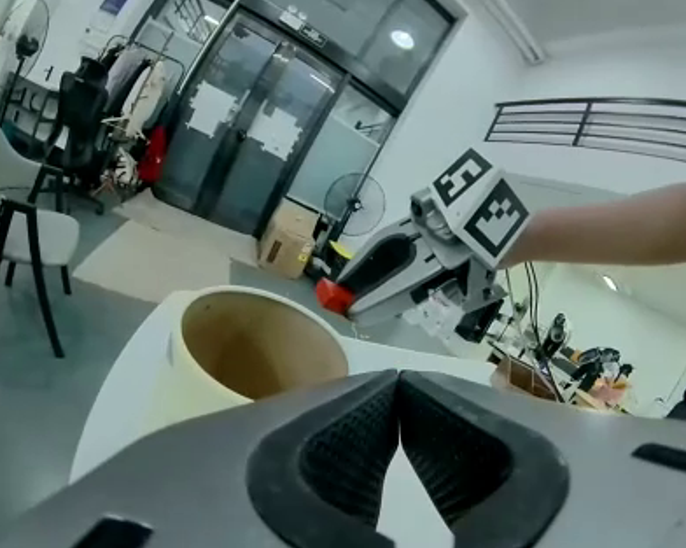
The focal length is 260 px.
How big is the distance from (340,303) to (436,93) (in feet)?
13.122

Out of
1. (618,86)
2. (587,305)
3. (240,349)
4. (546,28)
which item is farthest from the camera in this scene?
(587,305)

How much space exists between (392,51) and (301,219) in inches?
106.04

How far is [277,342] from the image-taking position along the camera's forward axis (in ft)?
1.124

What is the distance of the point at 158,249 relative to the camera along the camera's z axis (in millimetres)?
2036

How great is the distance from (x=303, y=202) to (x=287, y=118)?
1.100 metres

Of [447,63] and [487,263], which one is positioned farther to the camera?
[447,63]

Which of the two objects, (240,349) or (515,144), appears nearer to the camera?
(240,349)

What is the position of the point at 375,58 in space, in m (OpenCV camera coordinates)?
(0.328, -2.906, 2.887)

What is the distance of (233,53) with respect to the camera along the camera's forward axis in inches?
96.96

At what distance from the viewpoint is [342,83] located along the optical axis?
2925 mm

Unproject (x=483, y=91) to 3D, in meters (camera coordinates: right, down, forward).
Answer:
(2.117, -2.858, 3.158)

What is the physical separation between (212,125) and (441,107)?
306.3 cm

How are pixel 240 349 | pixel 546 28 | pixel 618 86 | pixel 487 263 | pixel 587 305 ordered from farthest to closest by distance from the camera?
1. pixel 587 305
2. pixel 546 28
3. pixel 618 86
4. pixel 240 349
5. pixel 487 263

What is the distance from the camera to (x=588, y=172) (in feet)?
5.980

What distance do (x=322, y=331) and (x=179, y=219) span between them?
122.91 inches

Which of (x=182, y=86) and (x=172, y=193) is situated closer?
(x=182, y=86)

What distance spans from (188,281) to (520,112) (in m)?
4.550

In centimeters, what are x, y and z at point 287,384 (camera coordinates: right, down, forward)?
(-7.7, 14.8, 35.2)

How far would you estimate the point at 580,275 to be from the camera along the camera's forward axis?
200.73 inches

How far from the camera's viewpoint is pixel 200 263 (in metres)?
2.232

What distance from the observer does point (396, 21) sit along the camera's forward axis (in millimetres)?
2703

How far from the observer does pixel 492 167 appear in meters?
0.171
